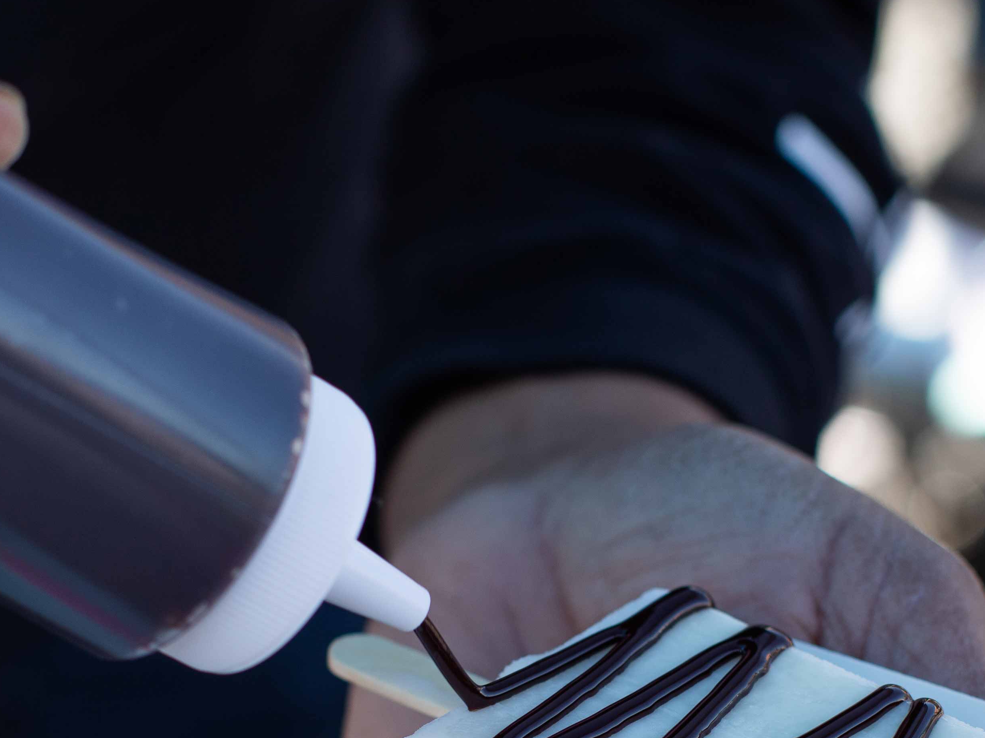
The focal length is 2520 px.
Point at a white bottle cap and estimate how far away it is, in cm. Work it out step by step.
Location: (308, 553)
Edge pixels: (235, 672), (367, 416)
Size in pixels = sqrt((367 - 235)**2 + (672 - 416)**2) = 288 px
Actual size ~ 4.0 cm
Distance = focal length * actual size / size in pixels = 2520 * 4.0 / 288 = 35.0 cm
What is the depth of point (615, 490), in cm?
45.9
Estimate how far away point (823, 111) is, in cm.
54.7
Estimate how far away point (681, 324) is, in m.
0.494
